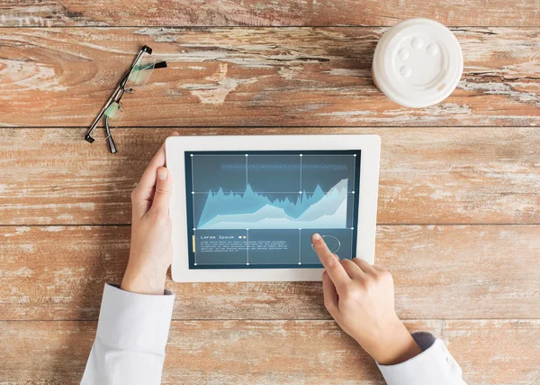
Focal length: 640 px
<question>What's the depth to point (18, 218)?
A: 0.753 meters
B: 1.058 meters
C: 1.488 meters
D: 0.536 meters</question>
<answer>A</answer>
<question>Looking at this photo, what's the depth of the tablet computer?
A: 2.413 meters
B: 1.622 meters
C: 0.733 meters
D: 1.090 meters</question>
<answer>C</answer>
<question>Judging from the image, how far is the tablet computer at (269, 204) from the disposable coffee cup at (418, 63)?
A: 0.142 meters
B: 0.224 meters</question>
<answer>B</answer>
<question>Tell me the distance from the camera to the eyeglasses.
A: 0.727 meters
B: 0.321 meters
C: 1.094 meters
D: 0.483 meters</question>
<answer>A</answer>
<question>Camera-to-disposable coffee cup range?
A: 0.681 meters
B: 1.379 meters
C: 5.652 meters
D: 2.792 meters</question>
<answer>A</answer>
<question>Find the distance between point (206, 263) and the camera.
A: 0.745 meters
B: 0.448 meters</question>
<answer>A</answer>
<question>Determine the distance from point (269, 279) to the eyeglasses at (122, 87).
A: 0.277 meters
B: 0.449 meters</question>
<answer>A</answer>
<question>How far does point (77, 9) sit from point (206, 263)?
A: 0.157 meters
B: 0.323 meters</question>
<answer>B</answer>
